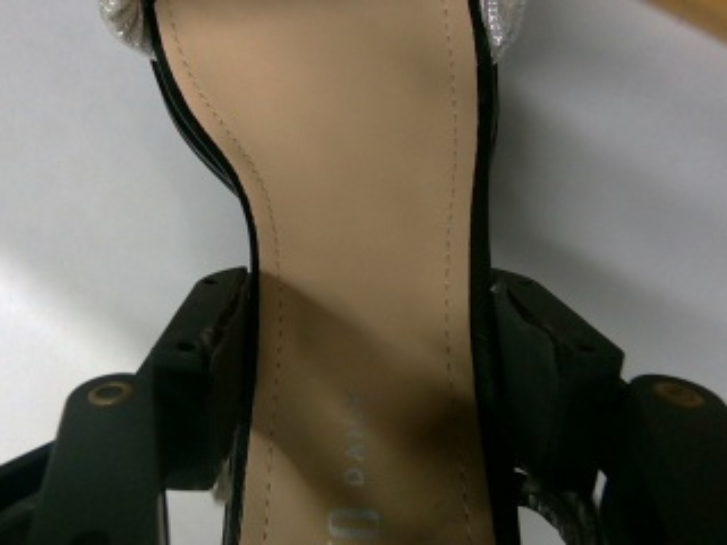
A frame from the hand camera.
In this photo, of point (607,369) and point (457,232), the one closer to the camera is point (607,369).
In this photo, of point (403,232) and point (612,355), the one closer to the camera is point (612,355).
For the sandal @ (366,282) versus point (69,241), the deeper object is point (69,241).
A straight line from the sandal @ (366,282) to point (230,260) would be 8.2 centimetres long.
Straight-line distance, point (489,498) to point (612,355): 3.1 centimetres.
